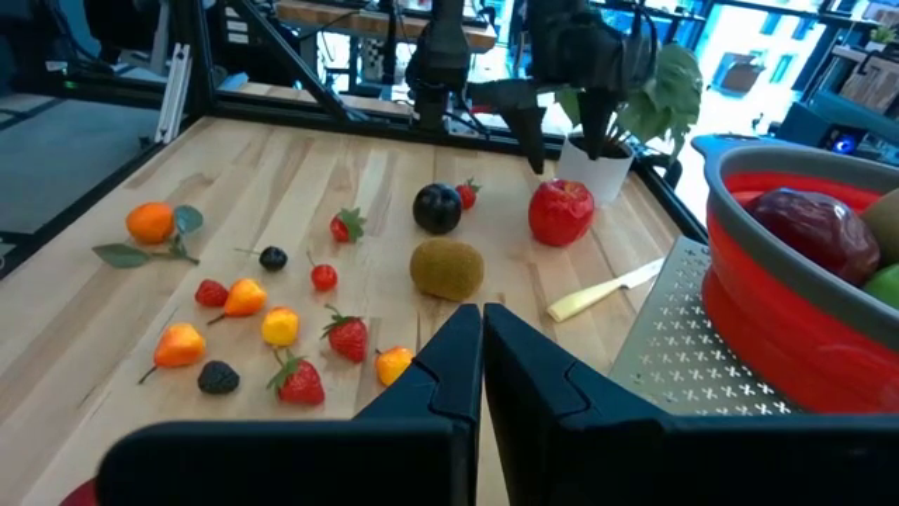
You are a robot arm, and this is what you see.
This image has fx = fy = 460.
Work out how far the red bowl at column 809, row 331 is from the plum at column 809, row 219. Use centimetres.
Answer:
6.5 centimeters
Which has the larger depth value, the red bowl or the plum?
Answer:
I'd go with the plum.
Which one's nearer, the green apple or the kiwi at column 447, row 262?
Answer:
Should be the green apple.
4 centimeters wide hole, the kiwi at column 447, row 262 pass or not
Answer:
No.
